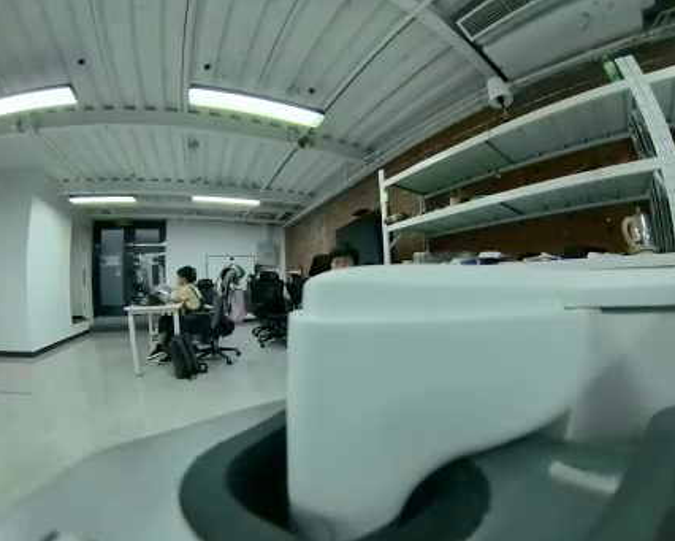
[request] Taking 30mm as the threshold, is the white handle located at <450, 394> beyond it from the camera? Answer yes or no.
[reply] yes
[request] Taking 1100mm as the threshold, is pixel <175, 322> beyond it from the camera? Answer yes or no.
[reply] yes
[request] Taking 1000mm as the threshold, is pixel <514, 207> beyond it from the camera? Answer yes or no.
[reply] yes
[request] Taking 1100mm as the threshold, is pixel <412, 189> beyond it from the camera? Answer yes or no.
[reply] yes
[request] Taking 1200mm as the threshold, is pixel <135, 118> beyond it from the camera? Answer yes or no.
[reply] yes
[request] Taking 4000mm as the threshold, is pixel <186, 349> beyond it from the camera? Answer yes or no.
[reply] no
